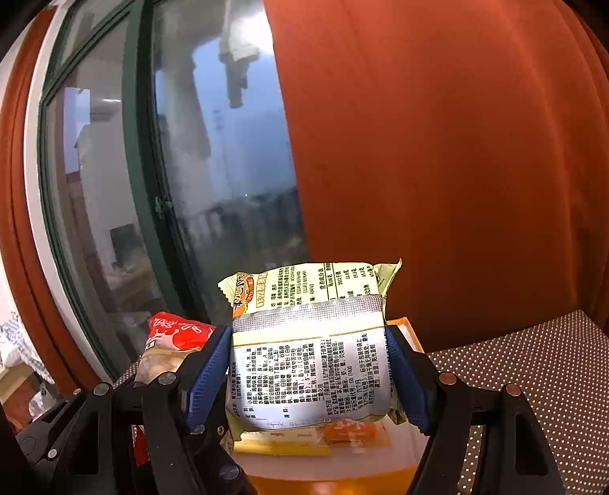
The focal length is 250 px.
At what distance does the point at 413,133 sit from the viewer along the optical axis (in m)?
0.284

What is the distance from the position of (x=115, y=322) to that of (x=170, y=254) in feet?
2.274

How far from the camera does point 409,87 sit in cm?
26.2

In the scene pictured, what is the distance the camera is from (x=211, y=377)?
77 millimetres

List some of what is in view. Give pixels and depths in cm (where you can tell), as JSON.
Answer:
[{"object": "pale-green snack packet", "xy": [309, 359], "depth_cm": 9.2}, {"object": "brown dotted tablecloth", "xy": [548, 371]}, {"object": "orange box", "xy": [333, 470]}]

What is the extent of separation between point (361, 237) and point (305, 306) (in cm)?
25.7

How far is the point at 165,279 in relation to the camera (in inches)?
22.55

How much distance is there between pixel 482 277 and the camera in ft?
1.088

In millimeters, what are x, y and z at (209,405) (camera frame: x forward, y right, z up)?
(70, -34, -56)

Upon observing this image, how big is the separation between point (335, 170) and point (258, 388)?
0.949 ft

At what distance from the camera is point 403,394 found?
7.4 cm

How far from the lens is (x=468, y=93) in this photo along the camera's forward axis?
9.59 inches

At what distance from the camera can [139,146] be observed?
0.485 metres

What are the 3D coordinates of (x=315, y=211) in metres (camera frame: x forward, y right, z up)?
(0.344, 0.016, 0.051)

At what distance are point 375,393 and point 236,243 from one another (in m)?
0.537

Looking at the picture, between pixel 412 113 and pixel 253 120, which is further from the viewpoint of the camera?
pixel 253 120

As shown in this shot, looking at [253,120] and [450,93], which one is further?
[253,120]

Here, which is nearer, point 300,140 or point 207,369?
point 207,369
